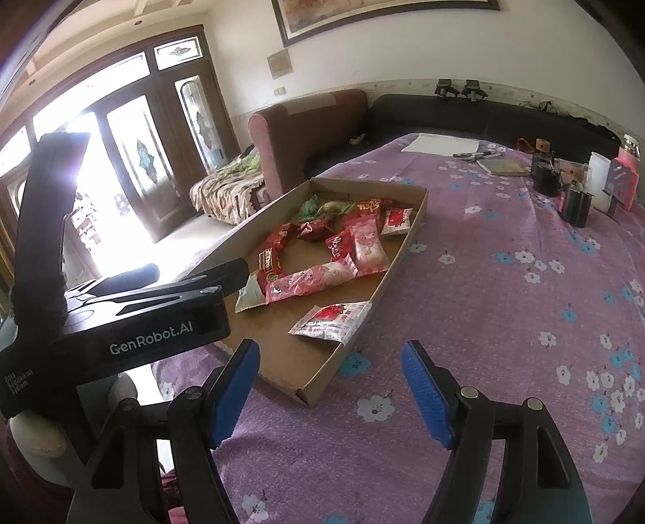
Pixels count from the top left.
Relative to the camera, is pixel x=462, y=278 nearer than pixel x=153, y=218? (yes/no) Yes
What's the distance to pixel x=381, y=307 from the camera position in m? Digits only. 0.217
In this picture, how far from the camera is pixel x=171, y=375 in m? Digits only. 0.192
